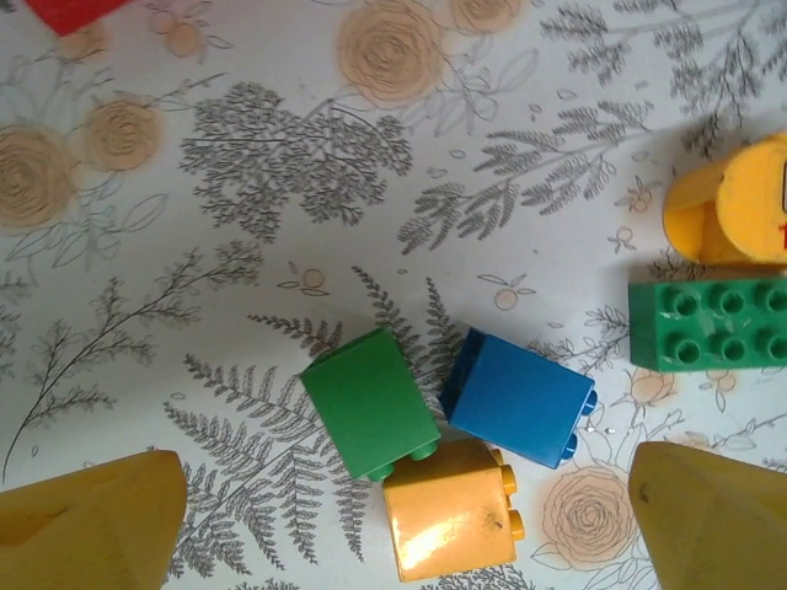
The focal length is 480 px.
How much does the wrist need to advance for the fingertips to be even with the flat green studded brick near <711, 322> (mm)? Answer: Around 75 mm to go.
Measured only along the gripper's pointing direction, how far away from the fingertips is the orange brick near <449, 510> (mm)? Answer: Looks like 37 mm.
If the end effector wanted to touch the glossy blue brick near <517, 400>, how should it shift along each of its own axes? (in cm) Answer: In the tool frame, the offset from the fingertips to the glossy blue brick near <517, 400> is 3.6 cm to the right, 2.4 cm down and 5.3 cm forward.
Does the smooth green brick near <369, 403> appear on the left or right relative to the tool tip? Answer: I'd say left.
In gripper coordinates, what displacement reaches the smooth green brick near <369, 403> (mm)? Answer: Shift 11 mm to the left, 25 mm down and 52 mm forward.
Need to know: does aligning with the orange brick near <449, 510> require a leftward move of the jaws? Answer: No.
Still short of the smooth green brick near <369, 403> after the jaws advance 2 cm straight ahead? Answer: Yes.
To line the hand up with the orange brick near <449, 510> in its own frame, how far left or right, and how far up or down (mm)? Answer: The in-plane displacement from the gripper axis to the orange brick near <449, 510> amounts to 15 mm to the right and 56 mm down.
